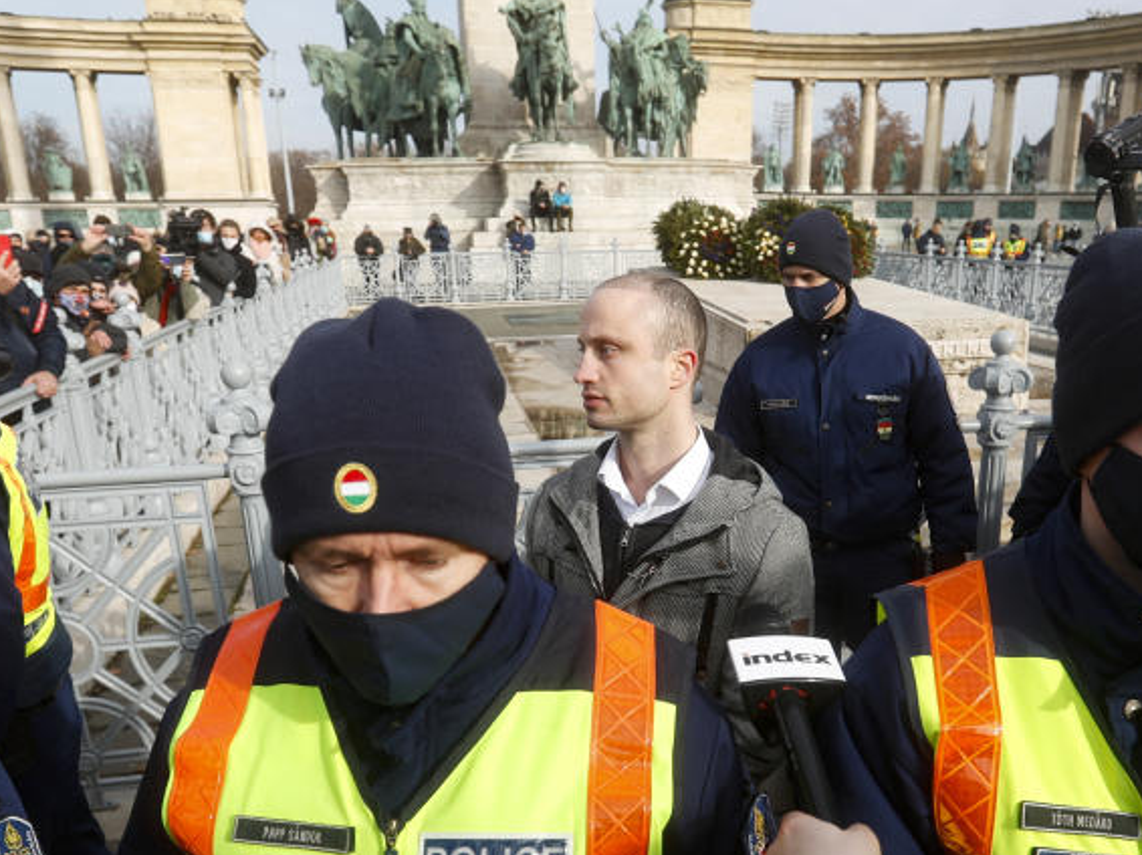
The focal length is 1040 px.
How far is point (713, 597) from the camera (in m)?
1.27
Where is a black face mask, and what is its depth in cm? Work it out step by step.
Location: (400, 638)
Opposite edges: (325, 652), (491, 616)
Size in the image = sqrt((491 - 325)**2 + (652 - 616)**2) = 170 px
Real size ~ 13.5 cm
Distance = focal length * real size / size in the image = 1040 * 13.5 / 170 = 82.6 cm
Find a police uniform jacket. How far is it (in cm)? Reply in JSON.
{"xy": [394, 779], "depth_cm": 83.4}
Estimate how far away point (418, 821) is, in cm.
81.5
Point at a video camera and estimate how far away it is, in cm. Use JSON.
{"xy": [1130, 160], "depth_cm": 166.2}
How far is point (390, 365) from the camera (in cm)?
82.0
